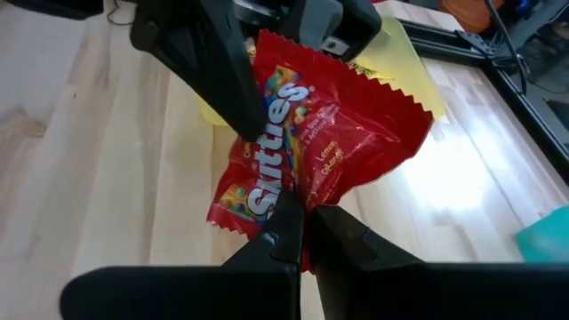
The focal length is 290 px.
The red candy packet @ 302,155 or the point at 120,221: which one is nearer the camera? Closer: the red candy packet @ 302,155
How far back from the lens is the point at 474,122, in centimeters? Roughly 43.1 centimeters.
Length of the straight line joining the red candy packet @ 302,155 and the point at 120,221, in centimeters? It's about 17.7 centimeters.
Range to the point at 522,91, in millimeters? I'd say 485 millimeters.
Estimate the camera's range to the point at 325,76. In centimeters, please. Close to 11.3 centimeters.
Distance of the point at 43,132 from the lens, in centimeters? Approximately 23.5 centimeters.
